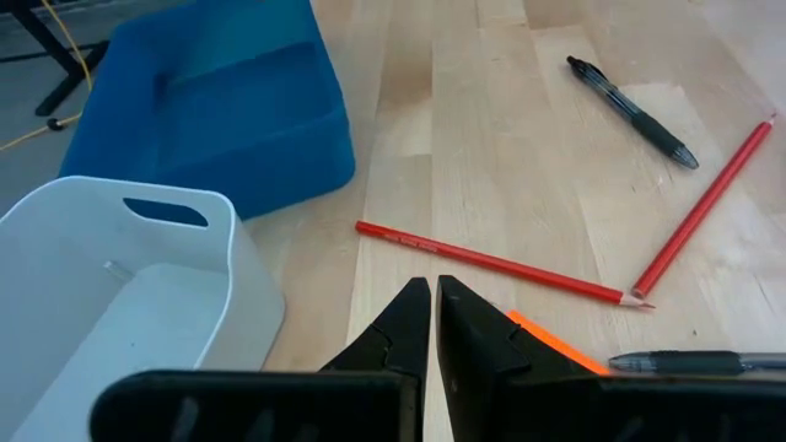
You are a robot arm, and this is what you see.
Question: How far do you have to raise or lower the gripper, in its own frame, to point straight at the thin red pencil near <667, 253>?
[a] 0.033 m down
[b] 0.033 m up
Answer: a

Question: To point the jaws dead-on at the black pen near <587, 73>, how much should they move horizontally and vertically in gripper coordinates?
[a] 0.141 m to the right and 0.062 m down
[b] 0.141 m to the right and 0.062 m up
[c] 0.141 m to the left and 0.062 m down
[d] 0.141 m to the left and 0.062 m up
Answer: b

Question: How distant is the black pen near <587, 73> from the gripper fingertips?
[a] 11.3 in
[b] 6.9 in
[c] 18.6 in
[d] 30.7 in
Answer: a

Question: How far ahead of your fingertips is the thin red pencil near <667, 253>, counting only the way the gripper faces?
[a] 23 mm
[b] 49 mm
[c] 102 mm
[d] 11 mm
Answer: c

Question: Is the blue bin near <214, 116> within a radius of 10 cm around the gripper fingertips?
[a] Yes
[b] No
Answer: b

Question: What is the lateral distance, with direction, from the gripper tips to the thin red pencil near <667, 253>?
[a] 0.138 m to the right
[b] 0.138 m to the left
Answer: a

